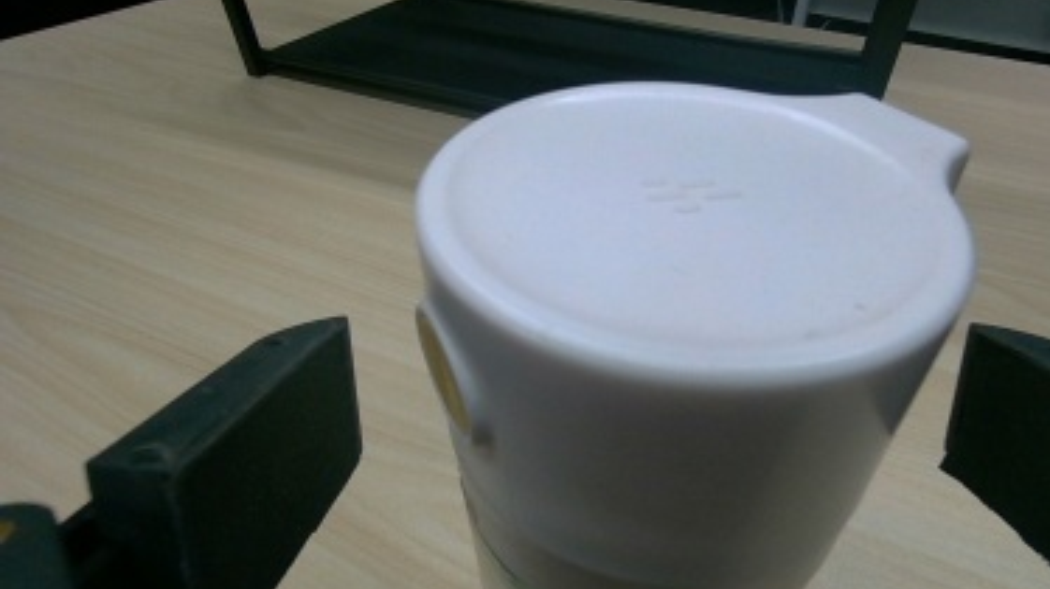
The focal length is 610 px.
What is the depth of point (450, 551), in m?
0.178
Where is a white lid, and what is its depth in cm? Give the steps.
Pixel: (706, 234)
Edges: (419, 234), (967, 234)
Span in pixels = 967 − 419 = 548 px
Real span ≈ 5.8 cm
Depth = focal length × real span / span in pixels = 610 × 5.8 / 548 = 6.5 cm
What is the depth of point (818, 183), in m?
0.073
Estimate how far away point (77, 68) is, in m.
0.434
